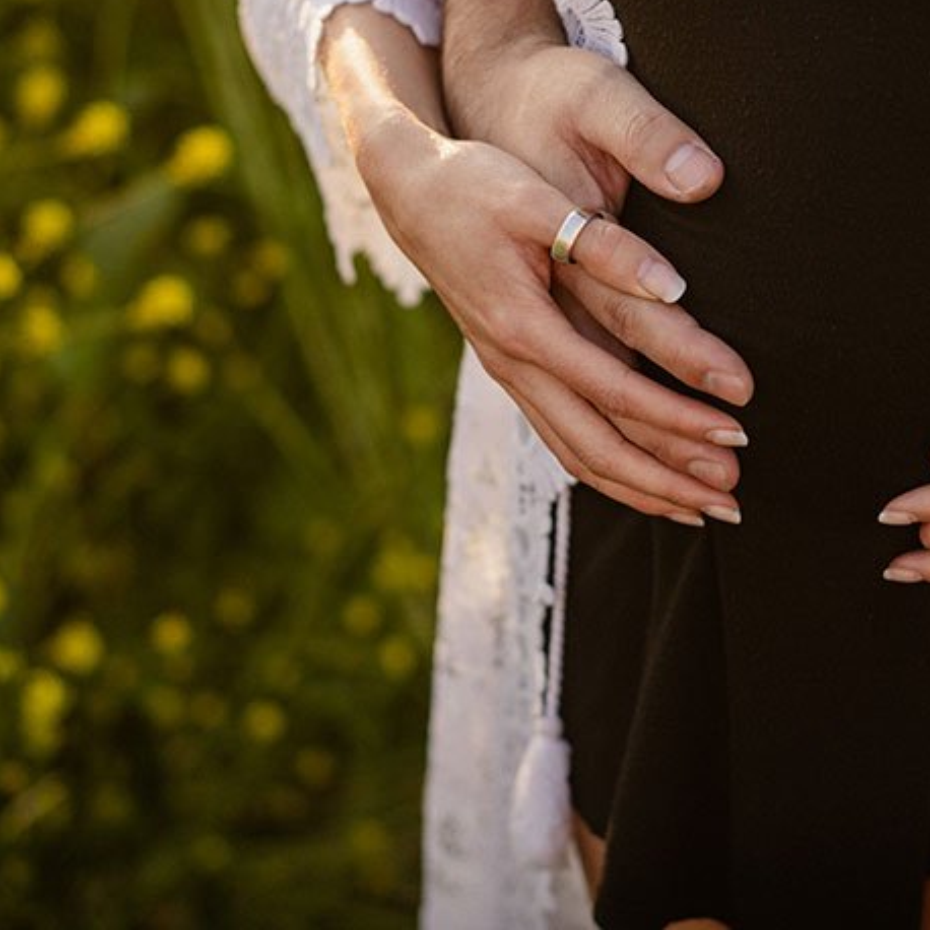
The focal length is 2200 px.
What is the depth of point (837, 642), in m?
0.734
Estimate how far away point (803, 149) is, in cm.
70.7
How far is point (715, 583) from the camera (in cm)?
75.9
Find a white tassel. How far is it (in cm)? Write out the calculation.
Location: (547, 736)
Opposite edges: (539, 866), (567, 480)
Apparent span = sqrt((567 - 539)^2 + (866 - 480)^2) = 387 px
True span ≈ 15.0 cm
Distance from the camera = focal length * true span / apparent span = 2200 * 15.0 / 387 = 85.3 cm
